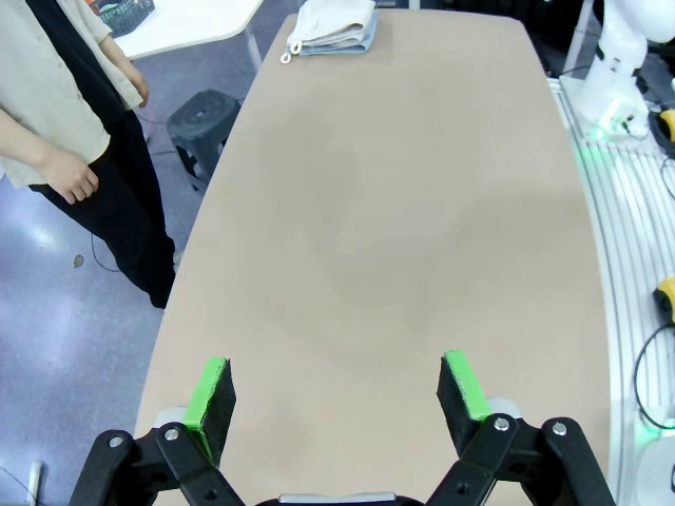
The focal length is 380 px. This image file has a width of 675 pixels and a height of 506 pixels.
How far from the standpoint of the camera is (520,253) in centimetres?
47.1

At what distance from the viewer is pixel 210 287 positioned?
50.8cm

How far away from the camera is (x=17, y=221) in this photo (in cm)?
195.1

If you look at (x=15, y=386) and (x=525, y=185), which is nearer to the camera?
(x=525, y=185)

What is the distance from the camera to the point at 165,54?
2.534 m

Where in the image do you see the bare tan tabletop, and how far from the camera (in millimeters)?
(390, 233), 510 millimeters

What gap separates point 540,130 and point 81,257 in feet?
6.728

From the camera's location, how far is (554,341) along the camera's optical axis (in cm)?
41.2

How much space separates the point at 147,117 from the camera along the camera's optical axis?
2153 mm

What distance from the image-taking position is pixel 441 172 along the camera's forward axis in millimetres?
547

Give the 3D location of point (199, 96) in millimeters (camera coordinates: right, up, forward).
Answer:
(-591, 713, 1484)

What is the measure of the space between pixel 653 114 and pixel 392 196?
0.840 metres

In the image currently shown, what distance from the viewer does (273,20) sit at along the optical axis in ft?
8.224

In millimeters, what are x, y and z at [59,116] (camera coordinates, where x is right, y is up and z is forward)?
(-594, 310, 627)

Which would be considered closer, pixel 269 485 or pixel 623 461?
pixel 269 485

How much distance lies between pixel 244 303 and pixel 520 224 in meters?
0.392

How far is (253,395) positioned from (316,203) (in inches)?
10.96

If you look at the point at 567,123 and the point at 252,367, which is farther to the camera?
the point at 567,123
